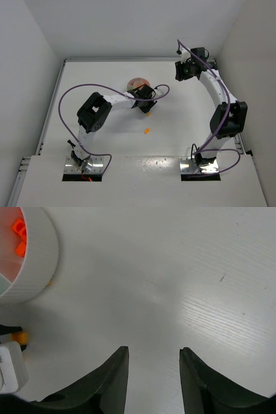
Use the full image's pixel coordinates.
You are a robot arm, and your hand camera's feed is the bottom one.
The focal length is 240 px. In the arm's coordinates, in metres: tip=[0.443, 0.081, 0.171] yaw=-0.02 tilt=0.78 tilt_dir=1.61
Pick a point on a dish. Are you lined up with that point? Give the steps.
Dish: at (41, 253)
Spot straight below the gripper: (162, 322)
Gap right in the picture ≈ -0.133 m
Gap up in the picture ≈ 0.084 m
Picture right, in the arm's axes = (cos(yaw), sin(yaw)) = (cos(-0.02), sin(-0.02)) = (1.000, -0.020)
Picture up, in the arm's axes = (-sin(yaw), cos(yaw)) = (0.020, 1.000)
Move = gap right × picture right + gap up × picture up = -0.133 × (1.000, -0.020) + 0.084 × (0.020, 1.000) = (-0.131, 0.087) m
New position = tip + move = (0.443, 0.081) + (-0.131, 0.087) = (0.312, 0.168) m
Length of the move = √((-0.131)² + 0.087²) = 0.157 m
Lined up (within 0.02 m)? 0.157 ≥ 0.02, so no
